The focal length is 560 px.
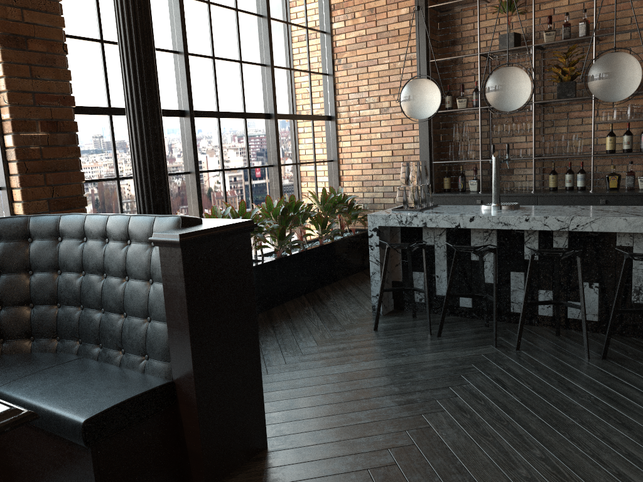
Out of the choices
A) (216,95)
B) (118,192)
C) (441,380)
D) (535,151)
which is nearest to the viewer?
(441,380)

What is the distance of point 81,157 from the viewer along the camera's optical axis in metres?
4.26

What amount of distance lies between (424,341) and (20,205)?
9.79 feet

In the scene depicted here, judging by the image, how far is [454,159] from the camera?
646 cm

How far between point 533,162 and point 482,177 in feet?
1.95

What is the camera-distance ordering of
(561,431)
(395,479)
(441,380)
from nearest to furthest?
(395,479)
(561,431)
(441,380)

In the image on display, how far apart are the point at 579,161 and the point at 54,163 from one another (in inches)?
199

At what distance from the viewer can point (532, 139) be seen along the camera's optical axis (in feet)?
20.2

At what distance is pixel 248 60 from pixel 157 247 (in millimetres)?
3770

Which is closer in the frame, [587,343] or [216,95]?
[587,343]

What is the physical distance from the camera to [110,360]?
269cm

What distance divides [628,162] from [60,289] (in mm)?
5393

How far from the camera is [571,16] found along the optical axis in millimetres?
5759

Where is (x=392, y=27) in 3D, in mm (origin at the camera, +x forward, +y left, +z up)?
(6446, -818, 2475)

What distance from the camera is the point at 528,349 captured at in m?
3.90

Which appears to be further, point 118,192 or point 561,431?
point 118,192

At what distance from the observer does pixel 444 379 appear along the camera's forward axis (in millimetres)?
3483

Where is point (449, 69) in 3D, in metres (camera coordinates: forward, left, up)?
(6.56, -1.51, 2.02)

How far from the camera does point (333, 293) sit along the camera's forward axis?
5.77m

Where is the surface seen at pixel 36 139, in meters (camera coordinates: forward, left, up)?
(3.76, 1.92, 0.69)

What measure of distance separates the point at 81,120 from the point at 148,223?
2.14 meters

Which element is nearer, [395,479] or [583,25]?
[395,479]

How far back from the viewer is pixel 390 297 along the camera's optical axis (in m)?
5.00
